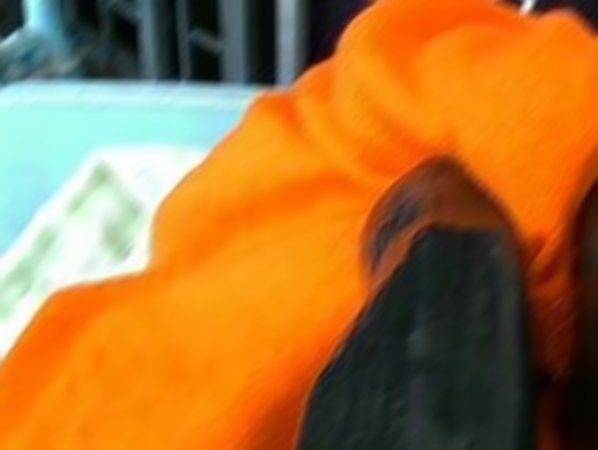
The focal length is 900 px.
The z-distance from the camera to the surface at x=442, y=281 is 6.5cm.
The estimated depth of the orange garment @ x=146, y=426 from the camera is 10.3cm.
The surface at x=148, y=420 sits 10.3cm from the camera.
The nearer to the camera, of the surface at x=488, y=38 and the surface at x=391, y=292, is the surface at x=391, y=292.
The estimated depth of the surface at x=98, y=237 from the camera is 48.7cm.
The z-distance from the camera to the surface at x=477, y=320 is 6.3cm.
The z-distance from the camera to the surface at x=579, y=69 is 8.1cm.
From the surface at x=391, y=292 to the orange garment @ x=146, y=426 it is 4.5cm.
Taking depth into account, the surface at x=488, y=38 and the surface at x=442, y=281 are 4.5cm apart.
